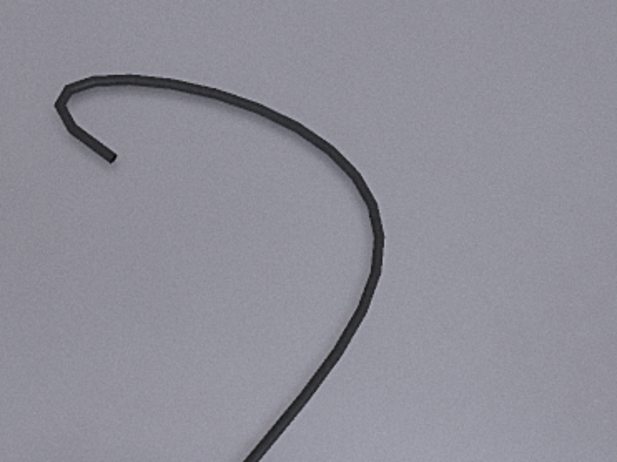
The point at 526,278 appears at a camera distance of two hundred ninety millimetres.
Seen from the camera, the point at 381,351 lies at a depth of two hundred seventy-three millimetres.
The direct distance between the point at 381,351 and the point at 552,103 works out to one hundred twenty-one millimetres.
The real-world distance between the point at 574,251 and the point at 323,73 is approximately one hundred eleven millimetres.
The point at 526,278 and the point at 0,47 are one hundred ninety-six millimetres apart.
The range from the camera to the point at 574,251 is two hundred ninety-seven millimetres.
The point at 552,103 is at a depth of three hundred seventeen millimetres.
From the viewpoint of this photo, the point at 0,47 is two hundred eighty-seven millimetres away.
